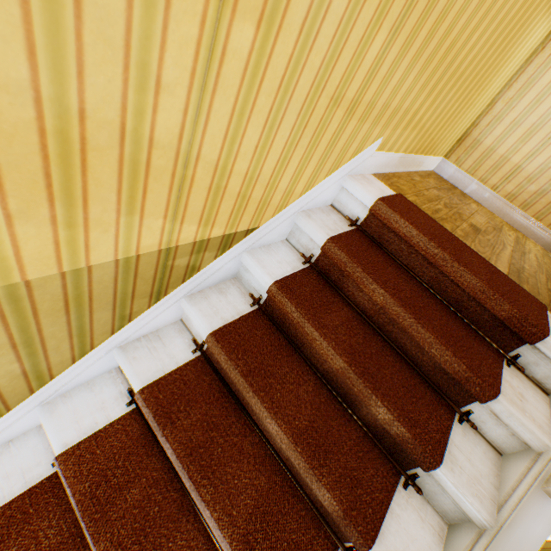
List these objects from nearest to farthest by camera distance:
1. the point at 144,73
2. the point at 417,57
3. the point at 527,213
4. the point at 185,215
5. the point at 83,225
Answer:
the point at 144,73
the point at 83,225
the point at 185,215
the point at 417,57
the point at 527,213

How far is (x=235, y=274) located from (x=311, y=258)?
48cm

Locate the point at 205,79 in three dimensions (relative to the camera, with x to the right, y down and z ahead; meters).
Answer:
(-0.18, -0.51, 0.72)

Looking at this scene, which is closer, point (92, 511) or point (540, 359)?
point (92, 511)

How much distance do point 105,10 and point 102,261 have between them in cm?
67

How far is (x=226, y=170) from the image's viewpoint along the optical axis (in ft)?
3.32

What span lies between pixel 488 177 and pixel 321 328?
116 inches

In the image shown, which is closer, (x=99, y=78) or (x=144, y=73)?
(x=99, y=78)

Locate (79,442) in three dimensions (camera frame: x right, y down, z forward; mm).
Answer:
(-891, 762, 1254)

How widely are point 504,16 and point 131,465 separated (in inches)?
124

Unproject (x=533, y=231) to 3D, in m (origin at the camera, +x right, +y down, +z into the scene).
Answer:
(2.68, -0.46, 2.87)

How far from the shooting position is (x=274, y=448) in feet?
4.40

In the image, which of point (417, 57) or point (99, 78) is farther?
point (417, 57)

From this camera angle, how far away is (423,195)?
221 cm

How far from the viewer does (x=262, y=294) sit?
1.62 meters

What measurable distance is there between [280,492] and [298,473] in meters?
0.11

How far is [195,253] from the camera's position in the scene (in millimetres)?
1263

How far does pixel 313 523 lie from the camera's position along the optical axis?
48.0 inches

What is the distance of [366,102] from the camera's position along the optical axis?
4.29 ft

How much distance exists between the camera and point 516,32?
193 cm

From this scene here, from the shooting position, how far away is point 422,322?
1.37 meters

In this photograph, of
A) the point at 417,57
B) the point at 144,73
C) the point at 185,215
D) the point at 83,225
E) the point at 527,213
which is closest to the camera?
the point at 144,73

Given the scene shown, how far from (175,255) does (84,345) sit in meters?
0.57
